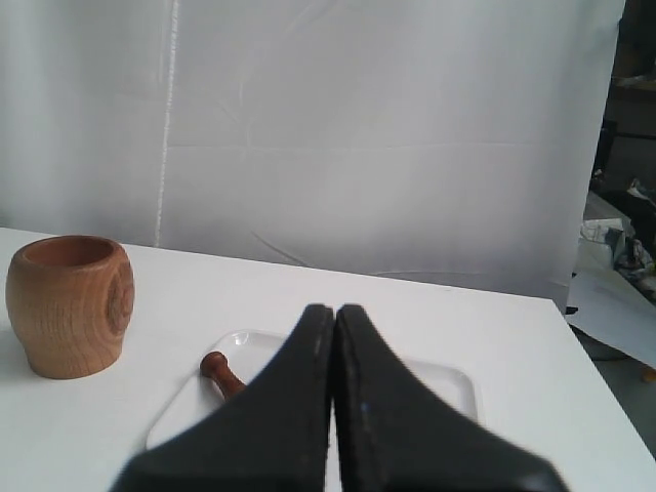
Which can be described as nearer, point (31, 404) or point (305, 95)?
point (31, 404)

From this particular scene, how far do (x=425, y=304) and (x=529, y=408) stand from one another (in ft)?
0.690

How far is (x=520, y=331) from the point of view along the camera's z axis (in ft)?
2.082

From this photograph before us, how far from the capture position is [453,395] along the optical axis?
0.495m

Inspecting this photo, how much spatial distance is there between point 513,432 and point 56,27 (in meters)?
0.796

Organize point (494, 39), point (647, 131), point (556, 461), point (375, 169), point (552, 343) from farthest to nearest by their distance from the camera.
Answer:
point (647, 131) > point (375, 169) > point (494, 39) > point (552, 343) > point (556, 461)

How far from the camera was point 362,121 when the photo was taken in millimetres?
771

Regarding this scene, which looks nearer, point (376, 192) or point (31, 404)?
point (31, 404)

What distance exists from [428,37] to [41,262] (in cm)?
56.8

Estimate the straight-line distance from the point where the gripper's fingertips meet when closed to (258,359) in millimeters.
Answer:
419

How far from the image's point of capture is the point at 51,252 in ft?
1.580

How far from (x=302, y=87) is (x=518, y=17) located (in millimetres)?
316

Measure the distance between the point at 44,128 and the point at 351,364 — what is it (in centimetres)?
86.5

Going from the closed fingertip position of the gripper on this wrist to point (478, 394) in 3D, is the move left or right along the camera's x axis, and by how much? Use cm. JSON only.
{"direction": "right", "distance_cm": 14.4}

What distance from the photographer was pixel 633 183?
3518mm

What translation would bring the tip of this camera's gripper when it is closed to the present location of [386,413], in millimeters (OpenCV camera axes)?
(7, -8, -50)

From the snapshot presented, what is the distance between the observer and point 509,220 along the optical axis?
78.8 cm

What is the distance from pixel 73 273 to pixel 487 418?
1.271 feet

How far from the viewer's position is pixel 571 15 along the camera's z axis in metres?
0.695

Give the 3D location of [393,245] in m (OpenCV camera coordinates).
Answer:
(0.108, 0.033, 0.826)

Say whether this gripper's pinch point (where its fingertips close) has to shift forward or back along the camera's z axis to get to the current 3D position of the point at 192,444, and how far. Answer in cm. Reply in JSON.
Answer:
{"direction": "back", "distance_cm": 6.1}

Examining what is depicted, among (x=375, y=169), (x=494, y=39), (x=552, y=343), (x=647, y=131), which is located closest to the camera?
(x=552, y=343)

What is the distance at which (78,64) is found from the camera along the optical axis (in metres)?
0.768

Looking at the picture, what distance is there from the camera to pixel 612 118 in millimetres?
3450

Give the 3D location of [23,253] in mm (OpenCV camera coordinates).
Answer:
(-266, 25, 447)

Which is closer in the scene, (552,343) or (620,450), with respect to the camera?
(620,450)

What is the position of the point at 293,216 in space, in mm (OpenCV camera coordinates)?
(-55, -14, 829)
